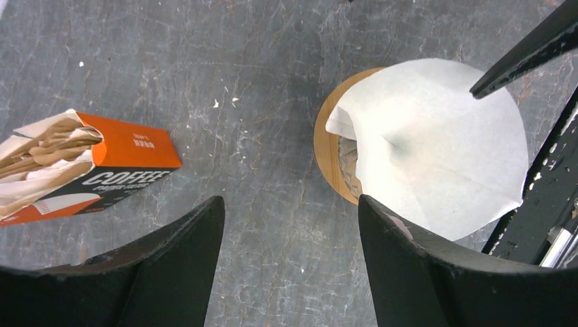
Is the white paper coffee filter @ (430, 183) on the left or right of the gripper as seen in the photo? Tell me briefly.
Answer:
Easy: right.
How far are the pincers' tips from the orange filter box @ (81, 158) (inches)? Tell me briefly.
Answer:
I estimate 8.0 in.
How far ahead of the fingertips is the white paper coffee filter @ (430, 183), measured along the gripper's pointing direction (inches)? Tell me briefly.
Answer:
1.3 in forward.
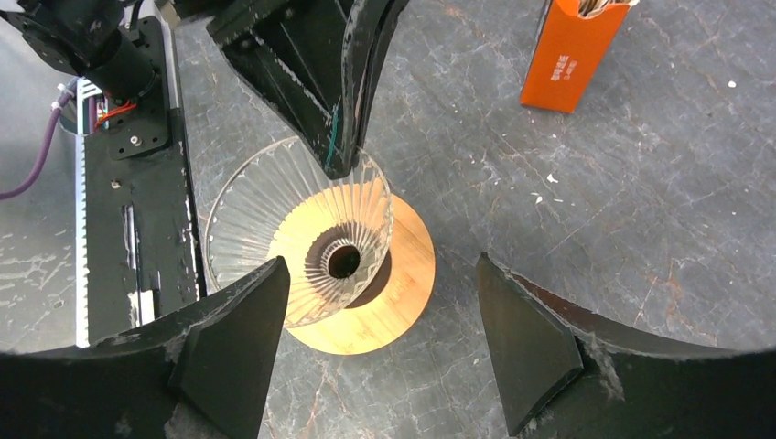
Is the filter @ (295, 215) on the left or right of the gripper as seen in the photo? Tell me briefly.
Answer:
Easy: left.
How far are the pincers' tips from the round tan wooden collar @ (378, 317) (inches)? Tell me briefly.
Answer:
I estimate 4.8 in.
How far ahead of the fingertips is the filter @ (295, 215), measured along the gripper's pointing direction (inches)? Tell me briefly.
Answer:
2.9 in forward.
